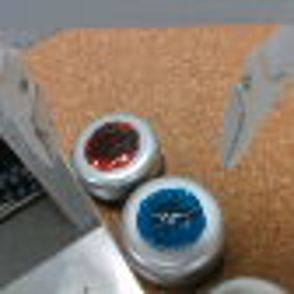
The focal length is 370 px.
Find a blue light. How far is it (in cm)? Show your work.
Pixel: (166, 218)
Edge pixels: (138, 218), (204, 218)
Size in pixels = 204 - 138 = 66 px
Actual size ~ 4.1 cm
Depth = focal length * actual size / size in pixels = 370 * 4.1 / 66 = 23.0 cm
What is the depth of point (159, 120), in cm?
33.1
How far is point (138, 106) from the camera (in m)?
0.345
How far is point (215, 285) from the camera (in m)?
0.246
